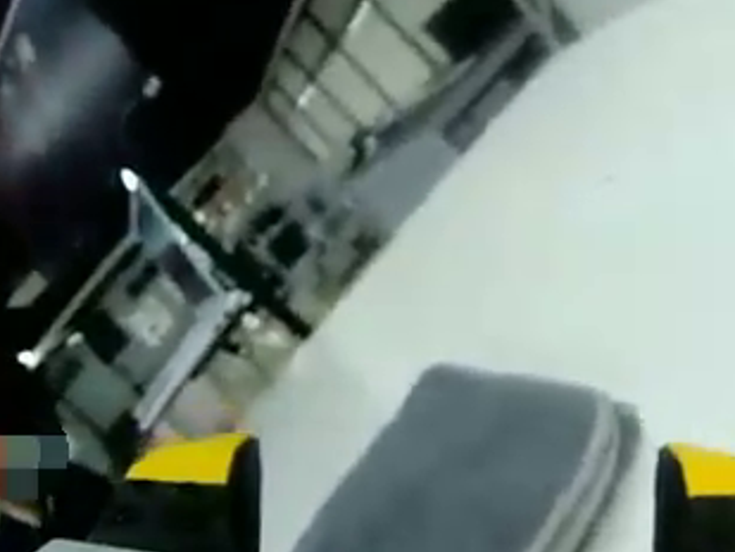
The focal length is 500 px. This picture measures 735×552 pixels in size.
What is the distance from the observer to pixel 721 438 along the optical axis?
0.15 m

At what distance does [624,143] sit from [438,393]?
11.56 inches

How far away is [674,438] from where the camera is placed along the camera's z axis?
0.18 metres

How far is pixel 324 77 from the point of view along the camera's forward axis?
17.037ft

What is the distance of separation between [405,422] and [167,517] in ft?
0.83

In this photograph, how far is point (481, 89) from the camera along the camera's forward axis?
2.25 m

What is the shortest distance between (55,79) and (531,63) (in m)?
2.36

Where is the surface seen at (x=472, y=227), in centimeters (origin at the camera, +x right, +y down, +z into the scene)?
(12.4, -5.7, 58.7)

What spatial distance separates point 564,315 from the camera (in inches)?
12.26

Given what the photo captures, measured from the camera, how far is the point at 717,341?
0.19m

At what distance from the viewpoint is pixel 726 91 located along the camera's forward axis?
1.041 feet

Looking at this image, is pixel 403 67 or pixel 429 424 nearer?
pixel 429 424

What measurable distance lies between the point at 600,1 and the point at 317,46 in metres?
3.42

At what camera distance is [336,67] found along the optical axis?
4963 mm

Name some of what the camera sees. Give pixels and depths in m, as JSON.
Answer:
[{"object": "folded towel", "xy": [436, 541], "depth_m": 0.217}]

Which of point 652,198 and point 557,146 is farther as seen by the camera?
point 557,146

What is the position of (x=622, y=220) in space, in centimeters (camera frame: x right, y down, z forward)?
(18.4, -3.8, 33.0)

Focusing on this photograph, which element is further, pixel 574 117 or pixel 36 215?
pixel 36 215
